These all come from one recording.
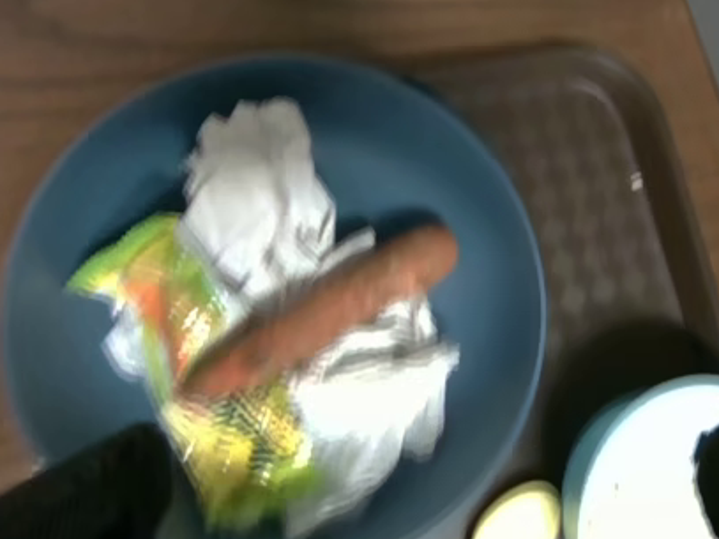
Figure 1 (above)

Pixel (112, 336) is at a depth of 24.8 cm.
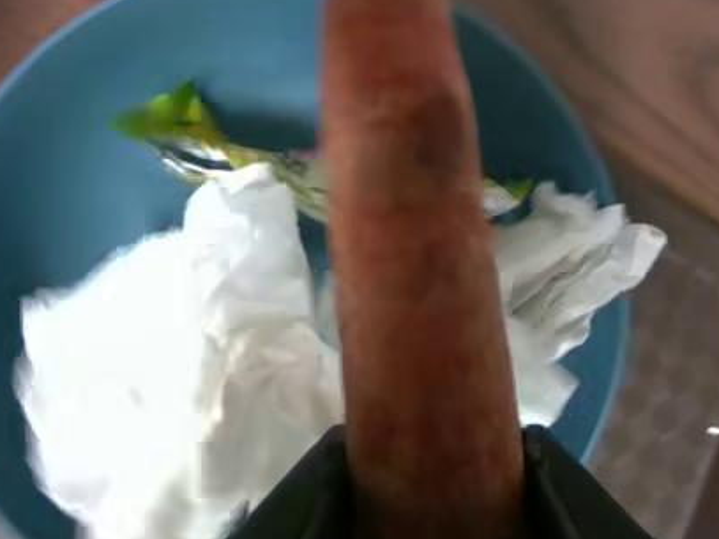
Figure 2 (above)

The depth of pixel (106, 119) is 19.0 cm.
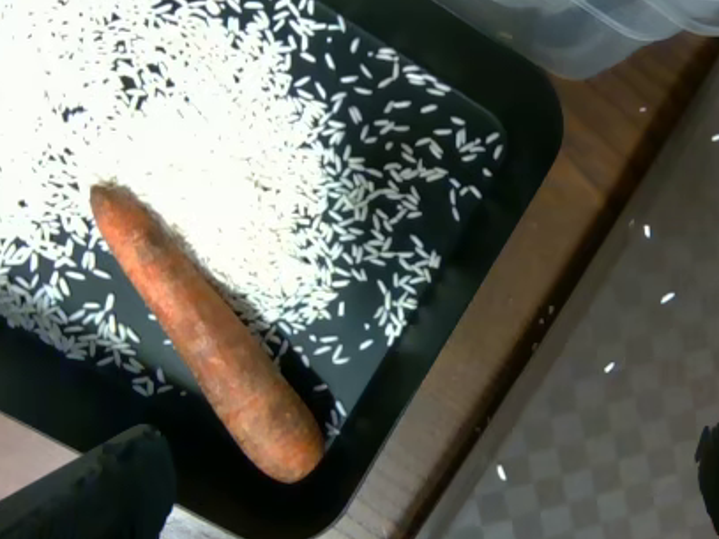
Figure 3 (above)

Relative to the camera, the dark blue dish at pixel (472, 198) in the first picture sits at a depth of 24.1 cm.
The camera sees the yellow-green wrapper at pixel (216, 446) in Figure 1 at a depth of 23.6 cm.
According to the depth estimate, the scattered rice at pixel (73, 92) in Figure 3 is 22.7 cm from the camera.
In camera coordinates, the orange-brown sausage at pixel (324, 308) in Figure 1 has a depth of 23.5 cm.
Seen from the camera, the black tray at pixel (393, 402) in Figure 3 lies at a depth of 21.3 cm.
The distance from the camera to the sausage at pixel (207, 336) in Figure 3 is 21.1 cm.
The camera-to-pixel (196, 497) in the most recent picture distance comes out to 20.5 cm.
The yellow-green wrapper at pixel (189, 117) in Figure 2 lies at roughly 19.6 cm from the camera.
